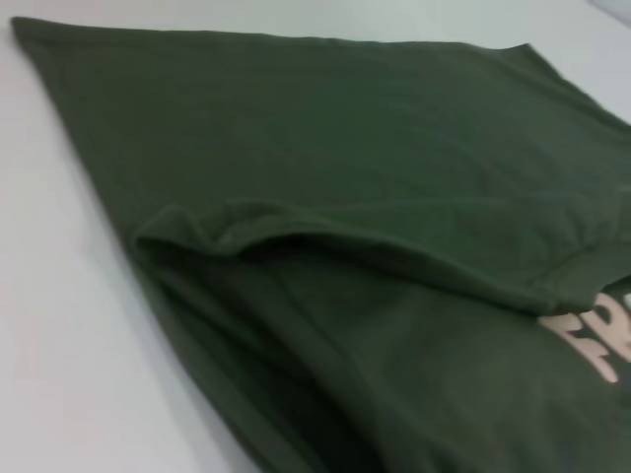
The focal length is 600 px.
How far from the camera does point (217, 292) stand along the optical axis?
0.855 ft

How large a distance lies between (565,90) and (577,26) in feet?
0.94

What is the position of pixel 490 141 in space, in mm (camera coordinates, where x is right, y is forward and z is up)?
(135, 450, 74)

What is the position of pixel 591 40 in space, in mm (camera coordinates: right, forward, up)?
(353, 759, 250)

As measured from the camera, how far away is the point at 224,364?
0.771 feet

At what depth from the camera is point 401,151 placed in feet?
1.32

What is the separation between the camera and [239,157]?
1.134 feet

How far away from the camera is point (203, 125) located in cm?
36.2

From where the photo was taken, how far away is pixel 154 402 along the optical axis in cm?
21.7

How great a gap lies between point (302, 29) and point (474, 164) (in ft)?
0.69

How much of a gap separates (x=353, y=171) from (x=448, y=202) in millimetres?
60

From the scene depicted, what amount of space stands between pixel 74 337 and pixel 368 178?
0.20 meters

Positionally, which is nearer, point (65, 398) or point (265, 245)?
point (65, 398)

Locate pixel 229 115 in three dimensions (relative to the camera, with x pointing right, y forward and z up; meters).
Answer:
(-0.050, 0.379, 0.078)

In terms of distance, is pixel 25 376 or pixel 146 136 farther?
pixel 146 136

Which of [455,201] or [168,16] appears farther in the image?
[168,16]

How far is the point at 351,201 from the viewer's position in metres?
0.34

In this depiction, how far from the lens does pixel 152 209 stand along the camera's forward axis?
292 millimetres

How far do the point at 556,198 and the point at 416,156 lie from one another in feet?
0.32

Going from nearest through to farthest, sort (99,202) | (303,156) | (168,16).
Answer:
1. (99,202)
2. (303,156)
3. (168,16)

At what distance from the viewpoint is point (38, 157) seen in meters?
0.30

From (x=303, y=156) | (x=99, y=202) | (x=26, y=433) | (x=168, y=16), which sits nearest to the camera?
(x=26, y=433)

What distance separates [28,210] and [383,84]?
0.30m
